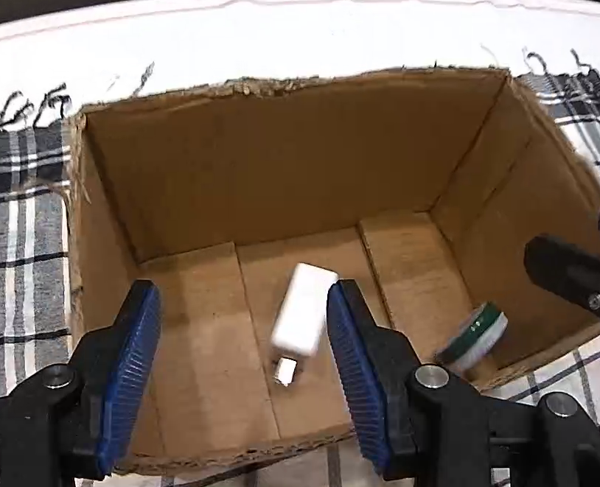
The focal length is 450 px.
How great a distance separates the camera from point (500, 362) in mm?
284

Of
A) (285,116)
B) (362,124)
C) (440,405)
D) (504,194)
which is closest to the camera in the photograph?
(440,405)

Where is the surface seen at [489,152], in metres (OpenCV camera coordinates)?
(0.119, -0.053, 0.260)

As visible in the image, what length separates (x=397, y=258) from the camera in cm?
31.7

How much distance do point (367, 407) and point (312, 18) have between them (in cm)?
47.1

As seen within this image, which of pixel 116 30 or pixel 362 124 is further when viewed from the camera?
pixel 116 30

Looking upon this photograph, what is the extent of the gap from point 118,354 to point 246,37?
0.421 m

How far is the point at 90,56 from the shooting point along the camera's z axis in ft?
1.290

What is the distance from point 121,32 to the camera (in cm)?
41.5

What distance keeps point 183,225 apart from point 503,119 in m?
0.201

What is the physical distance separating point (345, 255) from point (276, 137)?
125 millimetres

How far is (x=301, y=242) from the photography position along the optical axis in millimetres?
318

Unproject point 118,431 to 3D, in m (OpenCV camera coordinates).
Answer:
(-0.031, 0.035, 0.073)

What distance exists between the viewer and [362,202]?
0.300 meters

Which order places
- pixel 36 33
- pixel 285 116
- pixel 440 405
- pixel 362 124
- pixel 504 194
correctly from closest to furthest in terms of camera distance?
pixel 440 405
pixel 285 116
pixel 362 124
pixel 504 194
pixel 36 33

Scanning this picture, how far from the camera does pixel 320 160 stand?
0.246 metres

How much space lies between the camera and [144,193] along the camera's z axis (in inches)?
8.94

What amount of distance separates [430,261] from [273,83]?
0.189 m

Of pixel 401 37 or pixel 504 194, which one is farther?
pixel 401 37

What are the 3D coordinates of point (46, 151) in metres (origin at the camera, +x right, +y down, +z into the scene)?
(-0.212, -0.073, 0.332)

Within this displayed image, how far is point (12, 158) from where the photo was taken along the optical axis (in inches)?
12.69

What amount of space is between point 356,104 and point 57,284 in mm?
230

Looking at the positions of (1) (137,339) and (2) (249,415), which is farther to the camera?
(2) (249,415)
